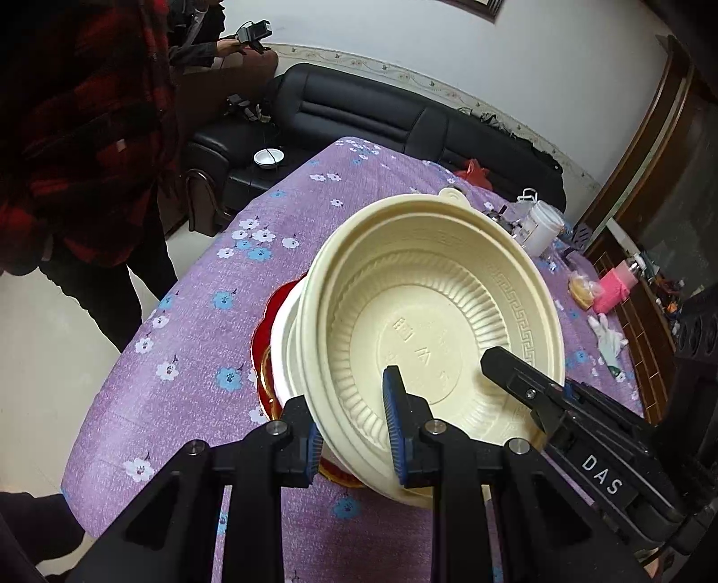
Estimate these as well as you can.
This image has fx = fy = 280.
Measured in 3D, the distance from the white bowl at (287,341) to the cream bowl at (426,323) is 8.1 centimetres.
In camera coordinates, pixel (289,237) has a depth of 33.8 centimetres.
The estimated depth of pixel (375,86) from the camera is 116.6 centimetres.
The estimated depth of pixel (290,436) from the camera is 7.7 centimetres.
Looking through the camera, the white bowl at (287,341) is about 12.5 centimetres away.
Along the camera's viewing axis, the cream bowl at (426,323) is 15.9 centimetres out.
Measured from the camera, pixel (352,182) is 48.1 centimetres away.
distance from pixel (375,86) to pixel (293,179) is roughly 123.2 centimetres
